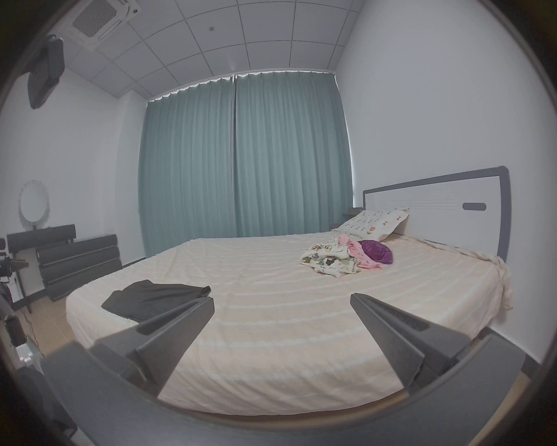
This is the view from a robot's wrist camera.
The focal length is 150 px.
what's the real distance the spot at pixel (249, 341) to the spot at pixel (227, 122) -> 2.40 metres.
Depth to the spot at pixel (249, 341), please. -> 0.28 metres.
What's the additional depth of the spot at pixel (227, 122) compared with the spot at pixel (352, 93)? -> 0.39 metres.
